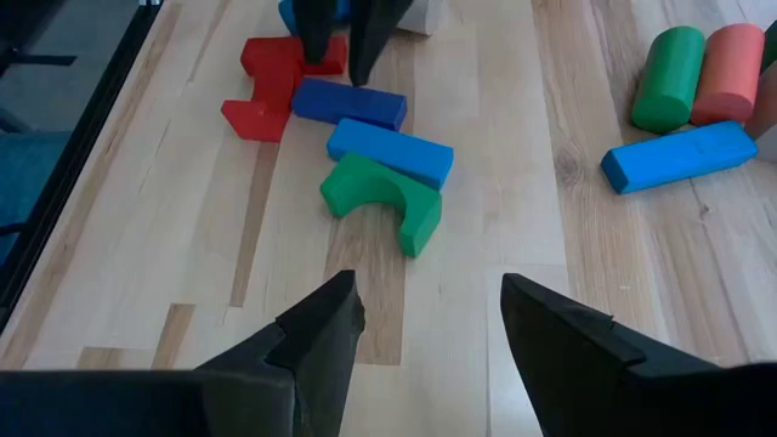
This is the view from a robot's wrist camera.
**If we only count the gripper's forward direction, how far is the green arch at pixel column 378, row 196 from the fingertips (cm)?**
12.3

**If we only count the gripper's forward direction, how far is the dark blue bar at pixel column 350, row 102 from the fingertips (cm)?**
17.5

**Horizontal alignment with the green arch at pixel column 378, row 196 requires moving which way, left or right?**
left

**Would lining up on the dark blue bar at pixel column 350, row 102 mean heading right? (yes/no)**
no

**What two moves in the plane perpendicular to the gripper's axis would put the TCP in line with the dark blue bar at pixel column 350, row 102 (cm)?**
left: 4.2, up: 3.7

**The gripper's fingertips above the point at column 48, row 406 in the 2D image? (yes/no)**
yes

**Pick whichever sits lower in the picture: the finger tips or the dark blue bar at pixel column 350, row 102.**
the finger tips

